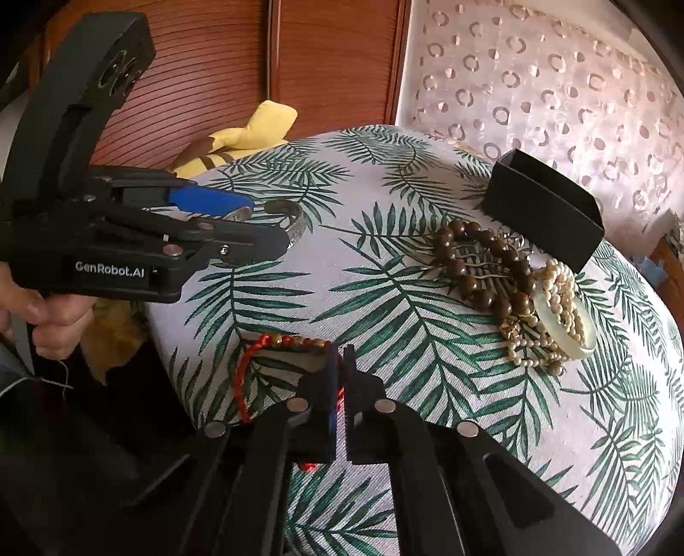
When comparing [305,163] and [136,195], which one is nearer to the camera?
[136,195]

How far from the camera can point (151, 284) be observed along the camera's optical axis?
62mm

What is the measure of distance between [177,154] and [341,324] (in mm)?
791

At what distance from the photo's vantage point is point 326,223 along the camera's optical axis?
200 mm

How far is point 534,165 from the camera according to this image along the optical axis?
9.45 inches

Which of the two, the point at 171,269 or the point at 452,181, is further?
the point at 452,181

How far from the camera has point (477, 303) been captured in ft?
0.491

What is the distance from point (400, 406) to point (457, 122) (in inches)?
90.05

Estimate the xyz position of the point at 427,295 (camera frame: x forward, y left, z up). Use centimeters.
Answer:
(15.7, -5.3, -0.5)

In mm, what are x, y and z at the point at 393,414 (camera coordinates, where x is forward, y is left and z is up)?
(72, -16, -38)

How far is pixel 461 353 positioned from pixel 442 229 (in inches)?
4.01

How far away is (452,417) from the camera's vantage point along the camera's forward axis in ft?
0.352

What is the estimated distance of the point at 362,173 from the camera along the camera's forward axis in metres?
0.264

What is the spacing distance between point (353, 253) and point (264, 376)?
0.100 m

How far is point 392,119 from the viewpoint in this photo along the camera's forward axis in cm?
119.7

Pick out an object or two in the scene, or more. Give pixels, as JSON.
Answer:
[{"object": "pale jade bangle", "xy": [545, 319]}]

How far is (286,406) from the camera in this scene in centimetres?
7.5
